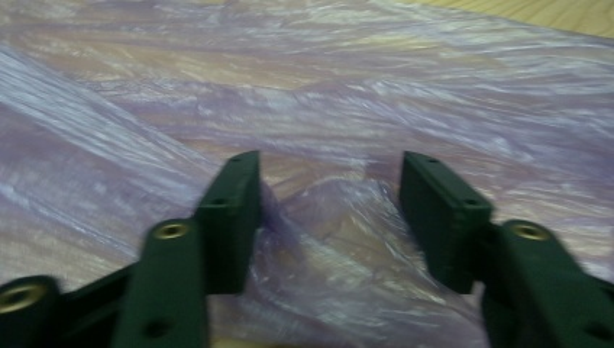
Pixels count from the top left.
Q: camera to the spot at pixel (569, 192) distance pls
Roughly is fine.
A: Approx. 10 cm
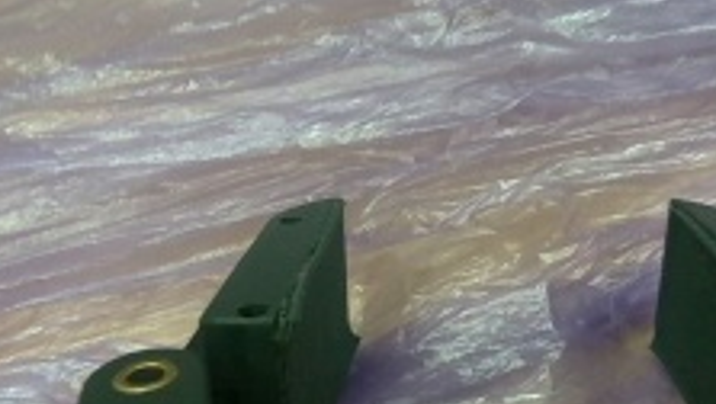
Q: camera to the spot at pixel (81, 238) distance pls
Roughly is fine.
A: Approx. 13 cm
